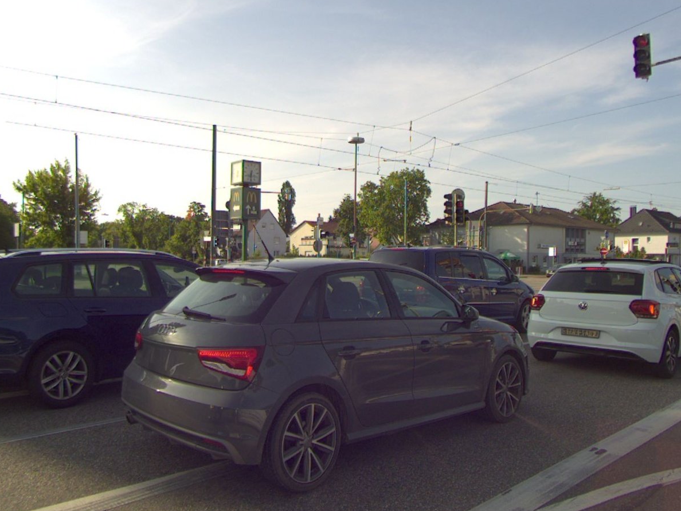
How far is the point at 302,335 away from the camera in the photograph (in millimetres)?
3582

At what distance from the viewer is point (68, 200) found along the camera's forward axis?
49935 mm

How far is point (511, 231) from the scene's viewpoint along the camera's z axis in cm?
8053

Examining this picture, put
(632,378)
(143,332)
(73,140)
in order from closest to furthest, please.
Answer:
(143,332) < (632,378) < (73,140)

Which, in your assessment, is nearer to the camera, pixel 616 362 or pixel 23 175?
pixel 616 362

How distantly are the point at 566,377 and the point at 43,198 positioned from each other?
51030 millimetres

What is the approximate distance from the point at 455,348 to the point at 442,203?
17.4 metres

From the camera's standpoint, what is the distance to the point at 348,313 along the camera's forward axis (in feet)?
13.0

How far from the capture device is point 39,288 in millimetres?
5064

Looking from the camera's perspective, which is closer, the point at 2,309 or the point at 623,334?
the point at 2,309

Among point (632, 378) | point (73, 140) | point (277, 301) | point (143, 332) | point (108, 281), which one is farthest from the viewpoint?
point (73, 140)

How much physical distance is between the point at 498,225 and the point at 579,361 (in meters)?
76.1

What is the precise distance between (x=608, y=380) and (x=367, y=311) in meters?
4.33

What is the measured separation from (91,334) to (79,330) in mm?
116

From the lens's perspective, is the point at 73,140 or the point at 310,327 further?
the point at 73,140

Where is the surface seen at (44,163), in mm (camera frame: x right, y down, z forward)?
(-27534, -8247, 49781)

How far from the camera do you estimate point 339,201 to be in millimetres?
75526

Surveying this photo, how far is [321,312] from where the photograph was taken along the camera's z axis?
12.5 ft

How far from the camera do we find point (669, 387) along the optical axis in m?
6.74

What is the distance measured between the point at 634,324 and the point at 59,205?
5118cm

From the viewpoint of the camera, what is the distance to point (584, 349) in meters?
8.47

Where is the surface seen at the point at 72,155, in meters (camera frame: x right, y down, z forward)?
(-21.87, -7.83, 43.90)

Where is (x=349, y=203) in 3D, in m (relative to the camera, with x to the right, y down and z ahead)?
(1.01, -6.63, 75.89)
